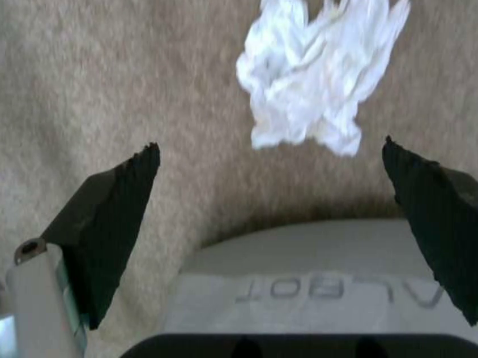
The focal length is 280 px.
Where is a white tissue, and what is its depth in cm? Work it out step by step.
Pixel: (305, 73)
Endpoints: (251, 26), (381, 75)
Span in pixels = √((381 − 251)² + (75 − 26)²) = 139 px
Physical span ≈ 8.1 cm
Distance = focal length × physical span / span in pixels = 280 × 8.1 / 139 = 16.3 cm
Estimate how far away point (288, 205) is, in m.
0.25
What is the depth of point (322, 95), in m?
0.17
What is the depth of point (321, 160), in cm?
21.6
